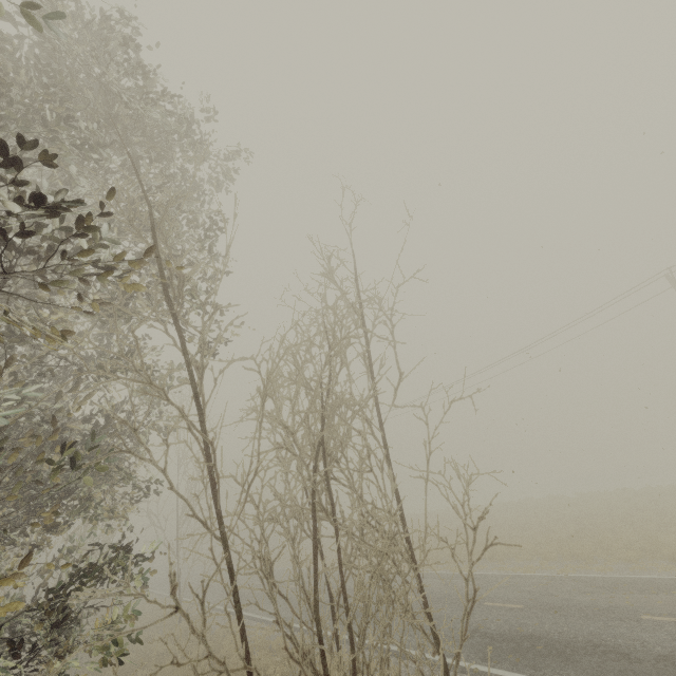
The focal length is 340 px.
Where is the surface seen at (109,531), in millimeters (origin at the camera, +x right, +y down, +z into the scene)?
(-5793, 4910, 8562)

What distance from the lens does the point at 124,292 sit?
21.6ft

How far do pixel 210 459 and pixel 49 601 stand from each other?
3.48 metres

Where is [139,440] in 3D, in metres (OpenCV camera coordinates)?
(-2.77, 1.44, 4.73)

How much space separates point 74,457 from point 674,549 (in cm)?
2143

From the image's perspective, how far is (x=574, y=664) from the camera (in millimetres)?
8461

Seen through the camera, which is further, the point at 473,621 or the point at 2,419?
the point at 473,621

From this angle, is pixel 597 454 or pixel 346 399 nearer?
pixel 346 399

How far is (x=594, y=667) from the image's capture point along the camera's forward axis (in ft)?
27.0

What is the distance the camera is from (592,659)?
8469 mm

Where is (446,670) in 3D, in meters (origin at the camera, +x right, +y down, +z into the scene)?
(1.69, 5.20, 5.29)

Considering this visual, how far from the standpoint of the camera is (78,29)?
6.77 m

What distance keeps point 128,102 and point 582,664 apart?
636 inches

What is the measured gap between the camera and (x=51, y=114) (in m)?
6.11

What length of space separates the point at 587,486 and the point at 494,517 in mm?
16756

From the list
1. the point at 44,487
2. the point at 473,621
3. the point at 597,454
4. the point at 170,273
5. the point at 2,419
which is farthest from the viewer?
the point at 597,454

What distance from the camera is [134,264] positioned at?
3.16m

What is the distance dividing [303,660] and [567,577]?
14079 millimetres

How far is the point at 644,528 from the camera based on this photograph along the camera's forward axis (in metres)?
17.0

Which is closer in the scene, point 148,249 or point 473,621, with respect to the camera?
point 148,249

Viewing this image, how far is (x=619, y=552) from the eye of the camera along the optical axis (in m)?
14.9

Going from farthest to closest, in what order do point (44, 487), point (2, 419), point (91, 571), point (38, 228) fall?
point (44, 487) → point (91, 571) → point (38, 228) → point (2, 419)
